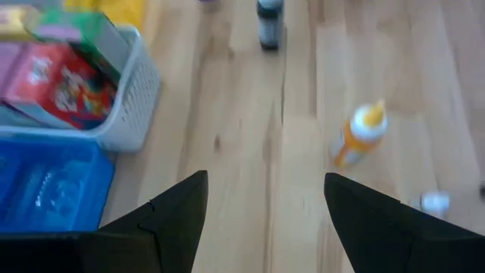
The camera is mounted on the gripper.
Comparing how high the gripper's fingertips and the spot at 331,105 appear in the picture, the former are lower.
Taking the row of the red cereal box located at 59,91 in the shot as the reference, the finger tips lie below it.
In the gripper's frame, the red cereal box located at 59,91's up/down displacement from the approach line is 1.7 cm up.
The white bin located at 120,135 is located 22.9 cm from the end effector's fingertips.
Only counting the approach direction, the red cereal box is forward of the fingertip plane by 14.9 cm.
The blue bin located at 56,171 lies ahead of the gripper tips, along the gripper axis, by 20.0 cm.
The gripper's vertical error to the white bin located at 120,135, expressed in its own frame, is 3.6 cm down.
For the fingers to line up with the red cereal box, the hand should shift 19.7 cm to the left.
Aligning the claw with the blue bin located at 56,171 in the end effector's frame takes 26.8 cm to the left and 9.9 cm down.
